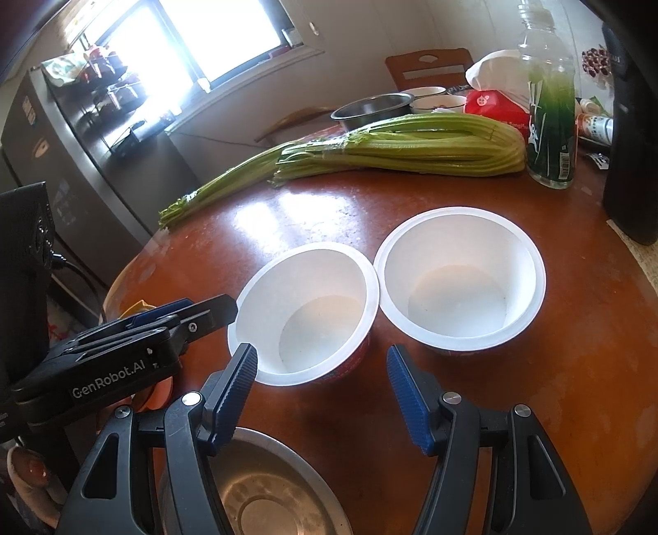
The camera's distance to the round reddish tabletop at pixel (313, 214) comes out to 32 centimeters.
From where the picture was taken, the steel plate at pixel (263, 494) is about 13 centimeters away.
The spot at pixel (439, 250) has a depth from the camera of 18 centimeters.
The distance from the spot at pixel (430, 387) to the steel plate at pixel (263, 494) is 15 centimeters.
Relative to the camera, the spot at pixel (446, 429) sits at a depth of 6 centimeters.
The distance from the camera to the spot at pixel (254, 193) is 45 centimeters.
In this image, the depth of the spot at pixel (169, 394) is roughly 18 centimeters.
